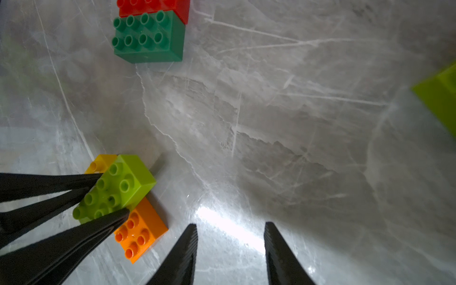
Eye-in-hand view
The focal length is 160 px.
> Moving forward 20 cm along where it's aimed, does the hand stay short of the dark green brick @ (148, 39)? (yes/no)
No.
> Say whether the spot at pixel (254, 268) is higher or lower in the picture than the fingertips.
In the picture, the spot at pixel (254, 268) appears lower than the fingertips.
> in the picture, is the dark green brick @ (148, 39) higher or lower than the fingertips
The dark green brick @ (148, 39) is higher in the picture.
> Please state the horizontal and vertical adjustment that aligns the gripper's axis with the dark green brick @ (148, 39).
Move the gripper 0.069 m to the left and 0.100 m up.
